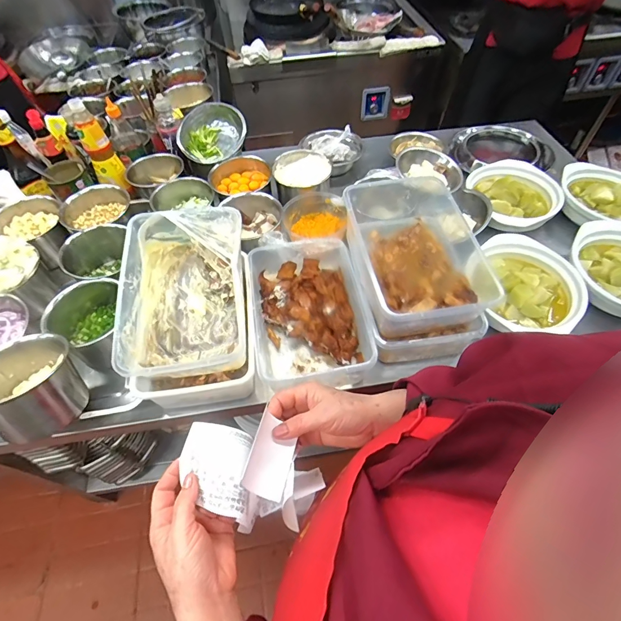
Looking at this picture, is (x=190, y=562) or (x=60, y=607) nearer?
(x=190, y=562)

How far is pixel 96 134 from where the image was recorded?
2.901ft

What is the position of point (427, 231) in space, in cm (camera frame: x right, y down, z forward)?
(24.9, -16.6, 77.8)

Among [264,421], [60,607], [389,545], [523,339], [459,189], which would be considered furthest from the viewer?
[60,607]

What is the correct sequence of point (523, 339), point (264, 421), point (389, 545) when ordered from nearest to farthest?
point (389, 545) → point (523, 339) → point (264, 421)

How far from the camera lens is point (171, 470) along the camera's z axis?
37.5 cm

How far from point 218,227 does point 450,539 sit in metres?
0.60

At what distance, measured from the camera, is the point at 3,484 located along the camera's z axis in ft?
4.18

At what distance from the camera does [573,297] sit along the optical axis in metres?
0.73

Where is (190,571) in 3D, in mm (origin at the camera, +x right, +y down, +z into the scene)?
(-102, 220, 310)

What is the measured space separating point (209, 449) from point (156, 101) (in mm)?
924

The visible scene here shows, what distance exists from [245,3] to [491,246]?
6.781 ft

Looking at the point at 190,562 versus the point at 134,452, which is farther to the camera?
the point at 134,452

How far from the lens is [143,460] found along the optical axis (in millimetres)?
1103

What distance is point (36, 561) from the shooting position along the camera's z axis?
117.6 cm

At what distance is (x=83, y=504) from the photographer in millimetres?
1254

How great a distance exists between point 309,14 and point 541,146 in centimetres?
115.4

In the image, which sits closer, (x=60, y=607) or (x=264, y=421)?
(x=264, y=421)

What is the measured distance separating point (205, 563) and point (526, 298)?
69.3cm

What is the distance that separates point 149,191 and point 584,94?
202.7cm

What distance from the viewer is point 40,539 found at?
1.20 metres

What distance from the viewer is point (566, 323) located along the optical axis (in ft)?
2.27

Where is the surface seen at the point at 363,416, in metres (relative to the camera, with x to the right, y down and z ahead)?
(0.057, 0.113, 0.391)
